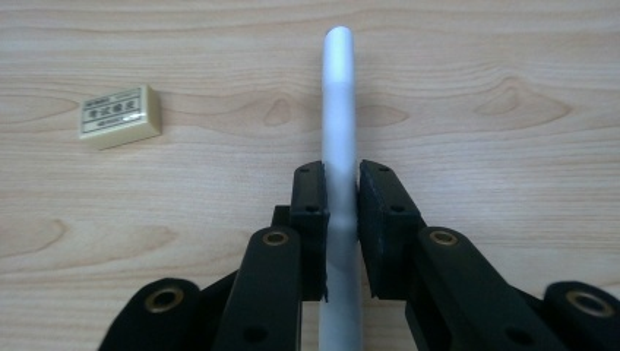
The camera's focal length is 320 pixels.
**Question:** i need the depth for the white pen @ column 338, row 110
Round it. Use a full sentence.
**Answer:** The camera depth at the white pen @ column 338, row 110 is 0.11 metres.

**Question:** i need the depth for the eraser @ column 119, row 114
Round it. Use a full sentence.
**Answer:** The camera depth at the eraser @ column 119, row 114 is 0.14 metres.

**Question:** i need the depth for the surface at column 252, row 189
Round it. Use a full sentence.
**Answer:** The camera depth at the surface at column 252, row 189 is 0.14 metres.

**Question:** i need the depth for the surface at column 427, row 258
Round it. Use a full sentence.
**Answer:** The camera depth at the surface at column 427, row 258 is 0.07 metres.

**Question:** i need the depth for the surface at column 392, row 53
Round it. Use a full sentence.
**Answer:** The camera depth at the surface at column 392, row 53 is 0.15 metres.

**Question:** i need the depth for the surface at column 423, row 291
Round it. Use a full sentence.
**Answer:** The camera depth at the surface at column 423, row 291 is 0.07 metres.

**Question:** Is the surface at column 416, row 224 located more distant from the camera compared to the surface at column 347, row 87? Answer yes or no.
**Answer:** No

